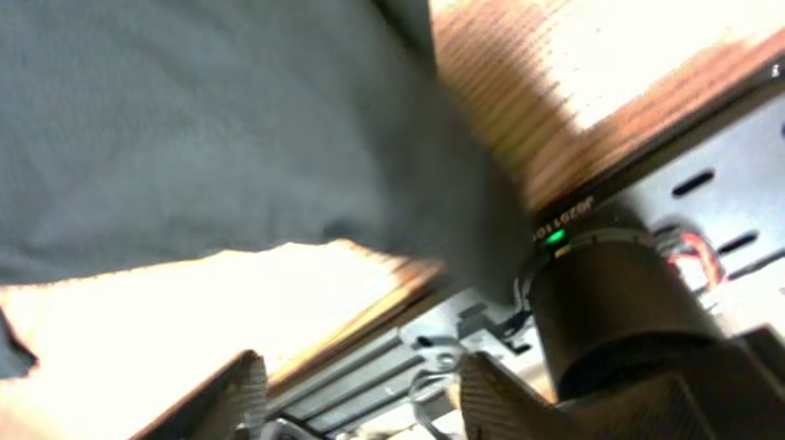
Operator: From the wrist camera view, is the black fabric near (189,119) on the gripper's left side?
A. Yes B. No
Robot: A. Yes
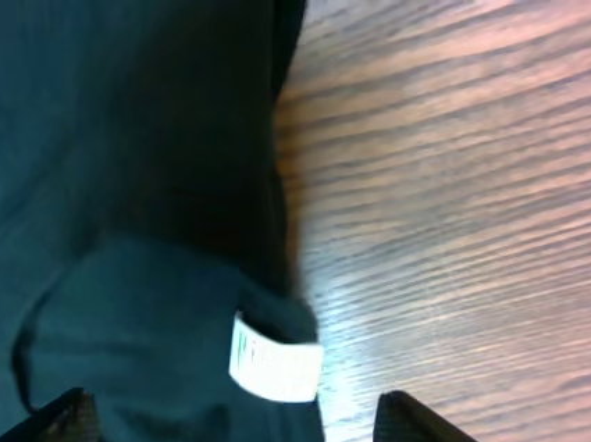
Operator: From the wrist camera view, is the small white tag near (274,369) on the gripper's left side?
A. Yes B. No
Robot: B. No
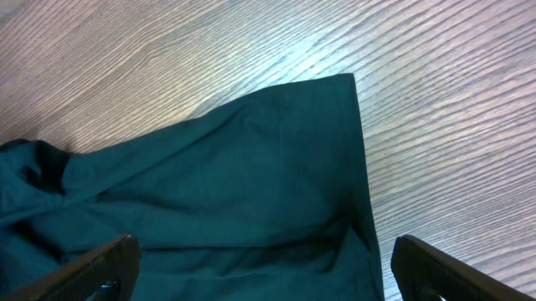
Operator: From the wrist camera view, is the fabric near (235,188) on the gripper's left side?
A. Yes B. No
Robot: A. Yes
